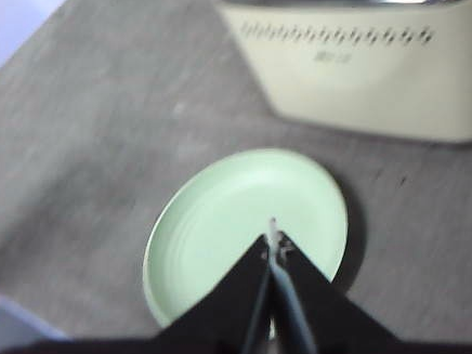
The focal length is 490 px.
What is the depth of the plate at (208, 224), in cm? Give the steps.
Physical size: about 19.7 cm
Edges: (145, 255), (343, 200)
Apparent size = sqrt((343 - 145)^2 + (255 - 200)^2) = 205 px
Distance = focal length * physical size / apparent size = 490 * 19.7 / 205 = 47.1 cm
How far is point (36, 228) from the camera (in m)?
0.583
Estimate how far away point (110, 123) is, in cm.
65.7
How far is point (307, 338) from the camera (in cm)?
8.2
